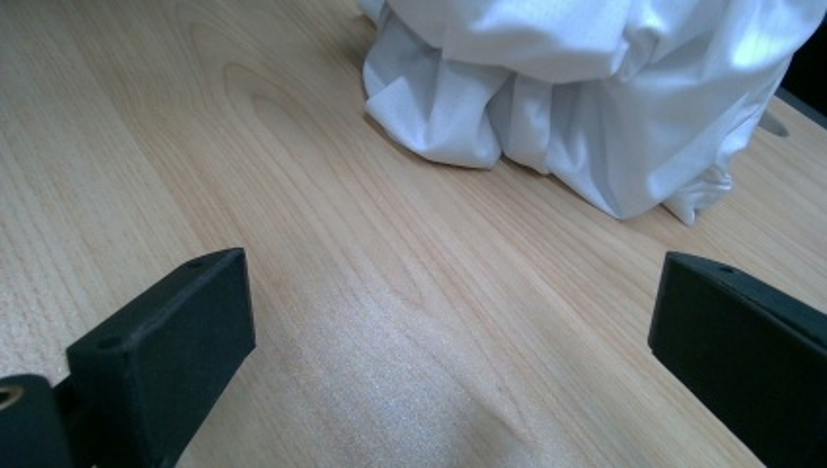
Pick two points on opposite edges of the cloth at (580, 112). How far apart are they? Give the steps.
True size ≈ 16.4 cm
Endpoints: (369, 112), (763, 112)
Apparent size = 763 - 369 = 394 px
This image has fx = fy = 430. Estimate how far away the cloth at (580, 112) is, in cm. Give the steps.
Distance from the camera = focal length · true size / apparent size = 430 · 16.4 / 394 = 17.9 cm
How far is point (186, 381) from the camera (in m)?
0.068
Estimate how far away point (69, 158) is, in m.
0.121
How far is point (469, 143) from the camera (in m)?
0.165
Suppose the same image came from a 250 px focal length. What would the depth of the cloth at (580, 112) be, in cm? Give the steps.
Distance from the camera = focal length · true size / apparent size = 250 · 16.4 / 394 = 10.4 cm
